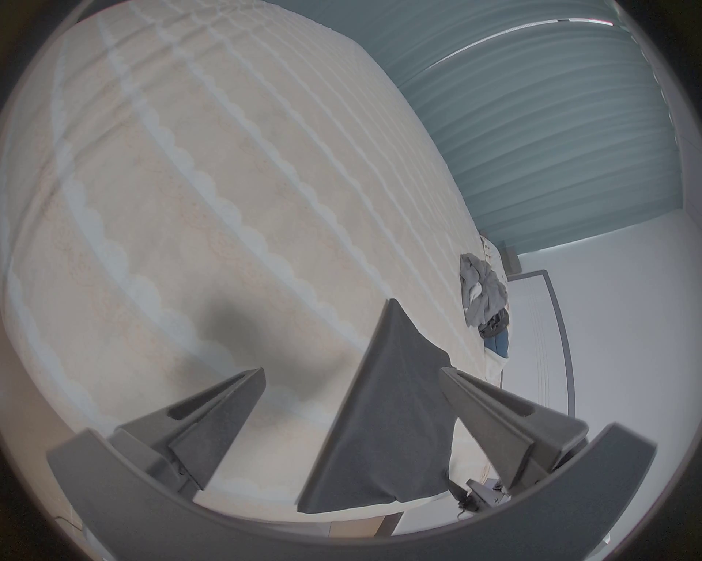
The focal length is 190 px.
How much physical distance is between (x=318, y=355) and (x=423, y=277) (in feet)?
0.77

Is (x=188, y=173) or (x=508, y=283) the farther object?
(x=508, y=283)

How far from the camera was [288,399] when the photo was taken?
4.79 inches

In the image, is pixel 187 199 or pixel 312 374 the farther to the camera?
pixel 312 374

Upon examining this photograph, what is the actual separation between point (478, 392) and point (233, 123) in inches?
9.99

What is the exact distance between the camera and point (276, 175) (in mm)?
151

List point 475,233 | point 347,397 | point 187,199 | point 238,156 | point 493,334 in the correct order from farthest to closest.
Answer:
point 475,233
point 493,334
point 347,397
point 238,156
point 187,199

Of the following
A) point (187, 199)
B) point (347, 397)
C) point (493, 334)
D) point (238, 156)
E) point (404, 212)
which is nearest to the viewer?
point (187, 199)

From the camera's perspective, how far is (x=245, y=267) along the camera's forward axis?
0.399 ft

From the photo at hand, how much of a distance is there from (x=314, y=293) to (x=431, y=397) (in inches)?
9.14

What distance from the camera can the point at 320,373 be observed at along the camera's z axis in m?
0.14

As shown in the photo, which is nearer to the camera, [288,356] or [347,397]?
[288,356]

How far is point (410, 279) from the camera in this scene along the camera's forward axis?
27.8 centimetres

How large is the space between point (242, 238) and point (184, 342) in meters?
0.08

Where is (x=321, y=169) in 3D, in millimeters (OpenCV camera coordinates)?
(-31, -124, 191)

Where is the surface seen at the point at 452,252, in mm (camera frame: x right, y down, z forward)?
(286, -78, 487)

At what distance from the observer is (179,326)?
0.280 ft

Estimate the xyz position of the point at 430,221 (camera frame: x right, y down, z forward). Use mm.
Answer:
(188, -138, 408)

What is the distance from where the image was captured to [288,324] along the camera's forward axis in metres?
0.14

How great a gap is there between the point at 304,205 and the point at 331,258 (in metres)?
0.06

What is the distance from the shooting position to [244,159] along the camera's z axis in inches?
5.13

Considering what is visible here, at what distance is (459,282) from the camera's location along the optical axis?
1.582 ft

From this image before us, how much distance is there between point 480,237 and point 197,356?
157.1 centimetres
